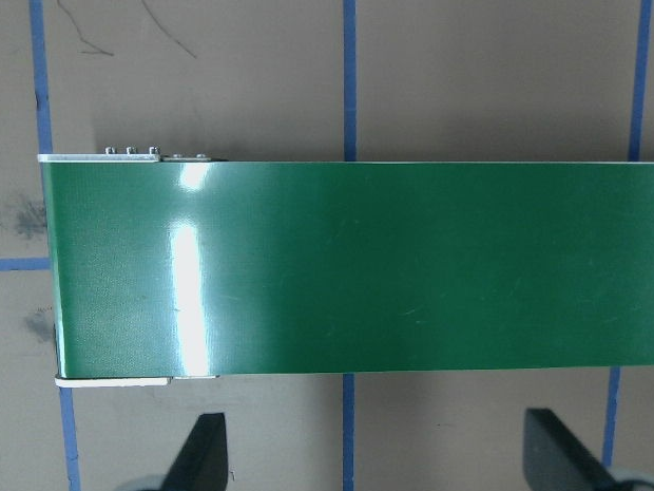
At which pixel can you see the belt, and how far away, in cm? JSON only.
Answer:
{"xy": [362, 267], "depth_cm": 34.7}

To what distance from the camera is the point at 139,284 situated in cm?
34.2

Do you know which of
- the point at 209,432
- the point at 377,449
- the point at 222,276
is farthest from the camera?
the point at 377,449

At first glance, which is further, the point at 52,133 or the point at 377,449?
the point at 377,449

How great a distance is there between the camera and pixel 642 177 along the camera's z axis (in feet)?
1.14

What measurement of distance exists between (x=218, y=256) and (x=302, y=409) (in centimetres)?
17.2

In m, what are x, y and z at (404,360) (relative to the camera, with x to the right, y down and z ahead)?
(0.057, 0.084, 0.355)

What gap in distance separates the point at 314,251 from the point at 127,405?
0.23m

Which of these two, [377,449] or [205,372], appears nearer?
[205,372]

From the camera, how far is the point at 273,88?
0.39 meters

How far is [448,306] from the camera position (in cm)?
35.2

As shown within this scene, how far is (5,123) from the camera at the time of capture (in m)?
0.39

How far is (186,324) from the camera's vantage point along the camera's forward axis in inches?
13.64

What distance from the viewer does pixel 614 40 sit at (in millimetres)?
399

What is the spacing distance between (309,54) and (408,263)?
18.6cm

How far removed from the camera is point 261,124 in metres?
0.40

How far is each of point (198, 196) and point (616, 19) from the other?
366 millimetres

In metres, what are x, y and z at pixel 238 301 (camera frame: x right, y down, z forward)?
(-0.062, 0.040, 0.346)
